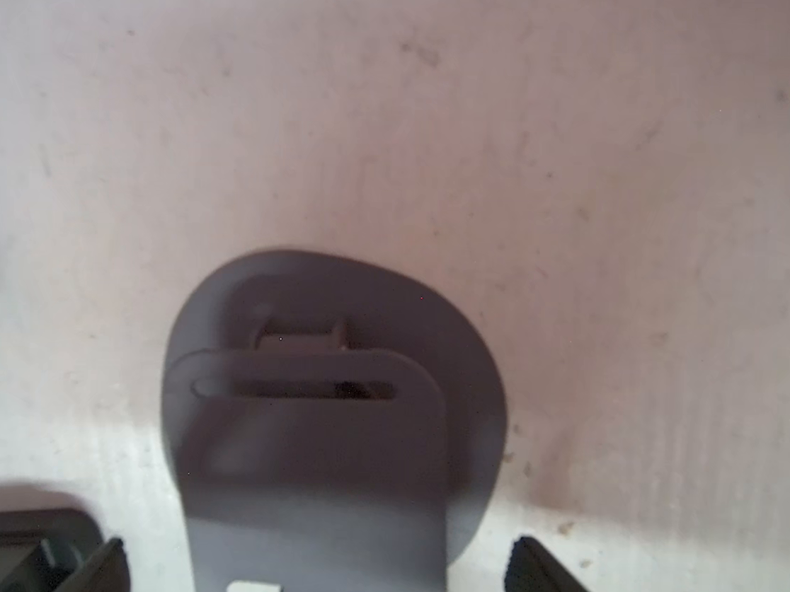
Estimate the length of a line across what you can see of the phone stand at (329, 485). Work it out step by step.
True size: about 7.4 cm
Opposite edges: (176, 485), (494, 485)
Apparent size = 494 - 176 = 318 px
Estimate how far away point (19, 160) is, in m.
0.12
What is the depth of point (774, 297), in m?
0.09
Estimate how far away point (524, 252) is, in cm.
9.8
